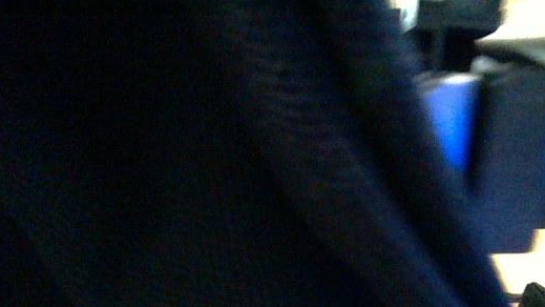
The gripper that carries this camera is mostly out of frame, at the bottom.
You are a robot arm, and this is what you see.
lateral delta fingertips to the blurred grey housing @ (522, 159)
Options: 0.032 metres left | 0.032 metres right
0.032 metres right
